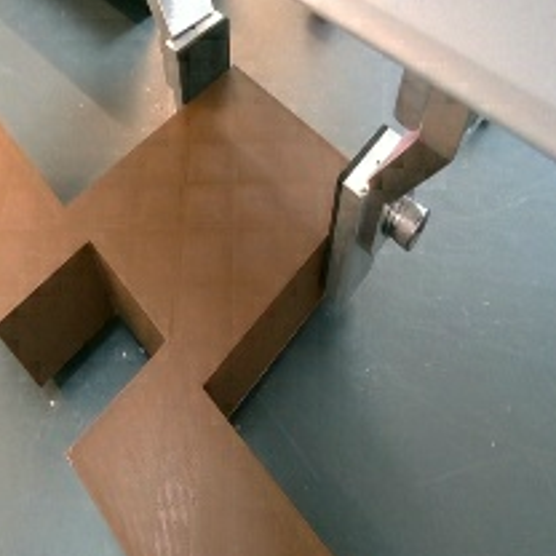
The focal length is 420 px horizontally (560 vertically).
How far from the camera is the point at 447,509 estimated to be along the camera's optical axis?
5.02 inches

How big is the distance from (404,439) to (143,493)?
0.084 meters

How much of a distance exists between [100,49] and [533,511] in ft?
0.754

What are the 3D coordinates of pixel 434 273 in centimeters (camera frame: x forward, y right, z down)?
(16.3, 5.9, -0.1)

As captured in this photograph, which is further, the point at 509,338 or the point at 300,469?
the point at 509,338

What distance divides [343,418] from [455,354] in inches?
1.77

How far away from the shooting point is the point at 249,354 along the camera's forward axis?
120 millimetres

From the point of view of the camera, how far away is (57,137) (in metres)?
0.179

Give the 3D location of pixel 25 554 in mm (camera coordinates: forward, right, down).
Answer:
(113, -73, 60)

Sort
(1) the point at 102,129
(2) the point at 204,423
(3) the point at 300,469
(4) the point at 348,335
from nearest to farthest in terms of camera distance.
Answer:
(2) the point at 204,423
(3) the point at 300,469
(4) the point at 348,335
(1) the point at 102,129

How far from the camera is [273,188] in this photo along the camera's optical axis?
0.133m

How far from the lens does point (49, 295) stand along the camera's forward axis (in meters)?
0.117

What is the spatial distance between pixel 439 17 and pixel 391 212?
0.053m

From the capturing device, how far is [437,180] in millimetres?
182

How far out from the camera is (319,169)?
0.449 feet

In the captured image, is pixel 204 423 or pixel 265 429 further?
pixel 265 429

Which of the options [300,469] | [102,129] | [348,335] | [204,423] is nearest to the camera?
[204,423]

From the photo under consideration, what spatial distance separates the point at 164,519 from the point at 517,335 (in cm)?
13.1

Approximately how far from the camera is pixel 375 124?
0.637ft

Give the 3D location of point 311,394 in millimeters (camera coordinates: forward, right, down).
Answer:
(139, 11, 29)

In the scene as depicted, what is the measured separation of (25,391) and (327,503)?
102 millimetres

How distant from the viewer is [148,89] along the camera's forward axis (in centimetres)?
19.5

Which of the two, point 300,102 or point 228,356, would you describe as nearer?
point 228,356
